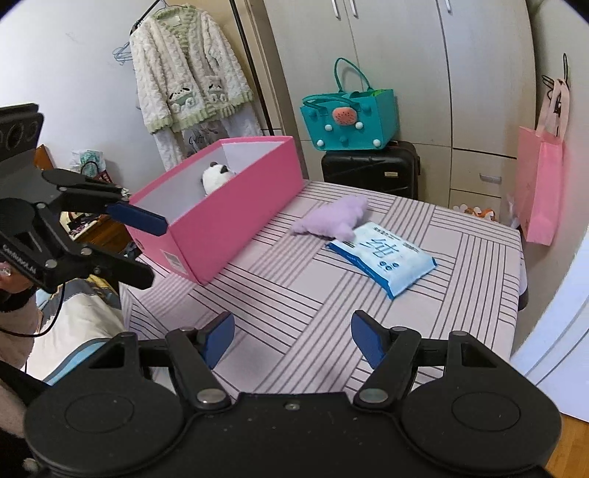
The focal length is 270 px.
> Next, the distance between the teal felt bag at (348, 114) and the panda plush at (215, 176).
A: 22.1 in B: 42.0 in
A
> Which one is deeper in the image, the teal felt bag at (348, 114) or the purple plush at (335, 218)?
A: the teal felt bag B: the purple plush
A
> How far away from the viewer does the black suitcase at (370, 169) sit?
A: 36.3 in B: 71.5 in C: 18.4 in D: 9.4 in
A
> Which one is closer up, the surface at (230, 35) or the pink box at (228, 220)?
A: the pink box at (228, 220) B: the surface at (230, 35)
A
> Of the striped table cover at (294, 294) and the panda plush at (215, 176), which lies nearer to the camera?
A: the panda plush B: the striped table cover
B
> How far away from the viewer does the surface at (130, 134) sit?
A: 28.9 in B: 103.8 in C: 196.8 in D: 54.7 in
D
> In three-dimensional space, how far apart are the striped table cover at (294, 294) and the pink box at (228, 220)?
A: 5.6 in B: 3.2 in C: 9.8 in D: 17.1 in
A
